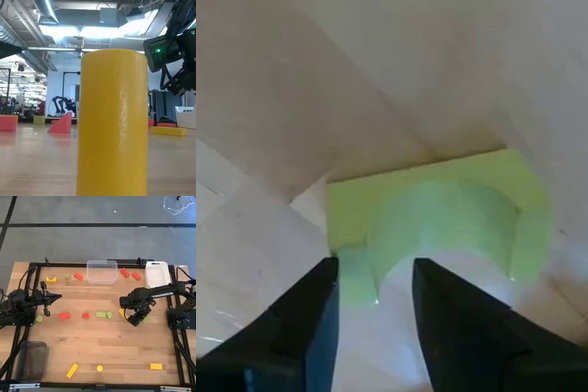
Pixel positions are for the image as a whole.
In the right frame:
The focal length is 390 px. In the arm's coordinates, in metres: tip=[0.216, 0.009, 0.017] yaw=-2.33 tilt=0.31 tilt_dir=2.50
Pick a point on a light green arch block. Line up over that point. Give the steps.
Light green arch block: at (439, 228)
Spot straight below the gripper: (378, 267)
Offset right in the picture: about 0.023 m
Offset up in the picture: about -0.003 m
Picture right, in the arm's axes = (cos(yaw), sin(yaw)) = (cos(-2.33), sin(-2.33)) = (-0.688, -0.725)
Picture up, in the arm's axes = (-sin(yaw), cos(yaw)) = (0.725, -0.688)
Move = offset right * picture right + offset up * picture up = 0.023 * (-0.688, -0.725) + (-0.003) * (0.725, -0.688) = (-0.018, -0.015) m
Target = tip + move = (0.216, 0.009) + (-0.018, -0.015) = (0.198, -0.006) m
Distance to move = sqrt((-0.018)^2 + (-0.015)^2) = 0.023 m
Lined up before moving (within 0.02 m)? 0.023 >= 0.02, so no
